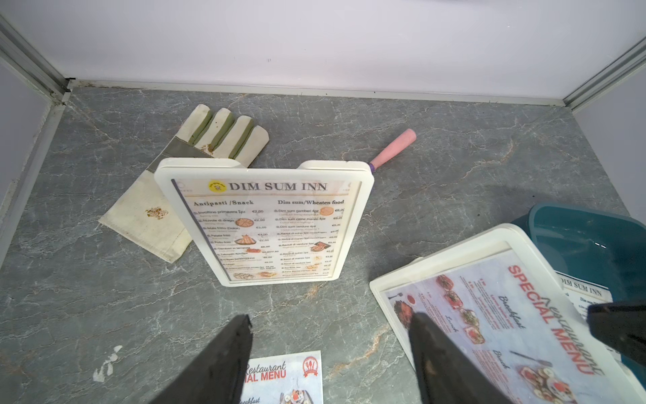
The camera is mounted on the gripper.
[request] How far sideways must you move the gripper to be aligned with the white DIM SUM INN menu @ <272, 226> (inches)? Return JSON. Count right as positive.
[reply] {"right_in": -2.1}
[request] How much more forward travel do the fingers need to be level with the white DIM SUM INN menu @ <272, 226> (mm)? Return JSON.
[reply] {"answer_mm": 128}
